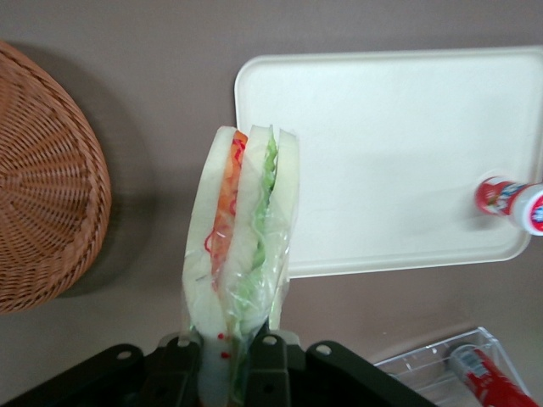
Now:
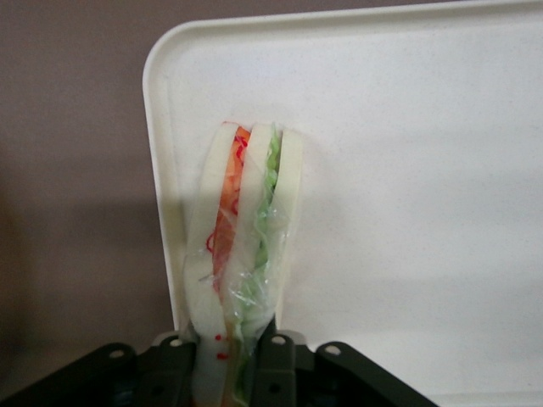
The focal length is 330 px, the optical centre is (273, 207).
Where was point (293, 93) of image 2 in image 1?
[310, 92]
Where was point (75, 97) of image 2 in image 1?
[192, 90]
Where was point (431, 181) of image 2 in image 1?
[378, 139]
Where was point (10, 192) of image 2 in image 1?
[151, 143]
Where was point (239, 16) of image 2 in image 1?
[283, 51]
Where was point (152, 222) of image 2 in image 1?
hidden
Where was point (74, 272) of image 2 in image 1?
[184, 190]
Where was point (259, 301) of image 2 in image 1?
moved
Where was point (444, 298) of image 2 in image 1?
[384, 202]
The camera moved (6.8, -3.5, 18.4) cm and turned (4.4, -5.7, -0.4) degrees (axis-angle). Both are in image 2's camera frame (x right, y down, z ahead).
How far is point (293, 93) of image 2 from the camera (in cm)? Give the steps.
In image 1: (310, 92)
Lens distortion: small
Without the rotation = (310, 92) rotated by (-4.4, 5.7, 0.4) degrees = (343, 119)
Parallax in x = 343 - 293 = 50 px
Pixels from centre = 343 - 273 = 70 px
Depth = (focal length * move right - pixels from centre * move ahead) / parallax = (330 * 6.8 - 70 * 18.4) / 50 = (2244 - 1288) / 50 = 956 / 50 = 19.1 cm
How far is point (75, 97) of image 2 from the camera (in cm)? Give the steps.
In image 1: (192, 90)
Lens distortion: small
Without the rotation = (192, 90) rotated by (-4.4, 5.7, 0.4) degrees = (228, 119)
Parallax in x = 228 - 75 = 153 px
Pixels from centre = 228 - 273 = -45 px
Depth = (focal length * move right - pixels from centre * move ahead) / parallax = (330 * 6.8 - (-45) * 18.4) / 153 = (2244 - (-828)) / 153 = 3072 / 153 = 20.1 cm
